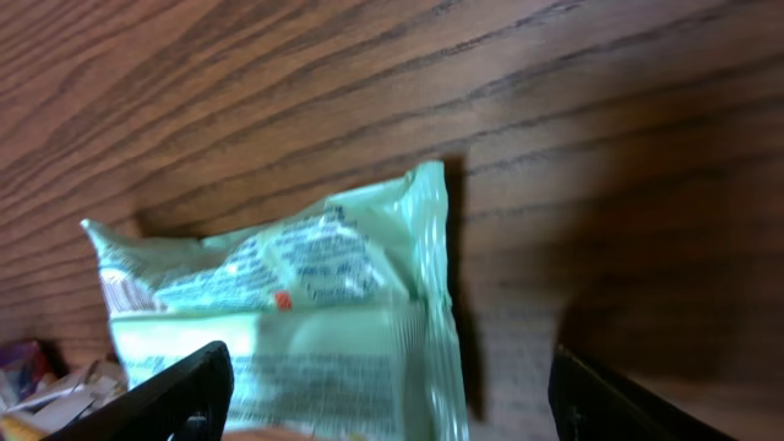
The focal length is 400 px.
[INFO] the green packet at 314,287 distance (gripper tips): 26 millimetres
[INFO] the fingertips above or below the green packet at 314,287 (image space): below
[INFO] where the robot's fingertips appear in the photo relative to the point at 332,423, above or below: above
